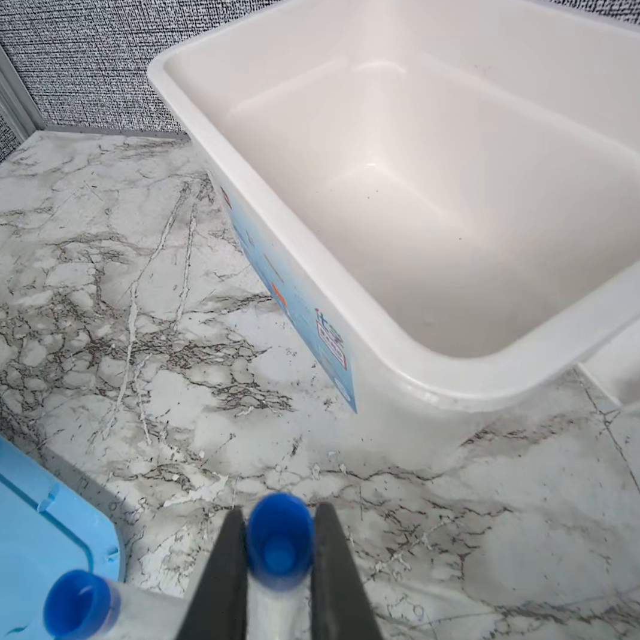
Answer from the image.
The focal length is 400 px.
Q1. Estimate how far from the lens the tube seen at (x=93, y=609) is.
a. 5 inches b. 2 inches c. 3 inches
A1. a

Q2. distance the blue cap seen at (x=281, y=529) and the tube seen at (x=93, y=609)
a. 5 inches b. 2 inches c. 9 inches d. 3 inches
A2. d

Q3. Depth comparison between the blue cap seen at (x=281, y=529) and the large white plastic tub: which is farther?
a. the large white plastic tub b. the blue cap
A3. a

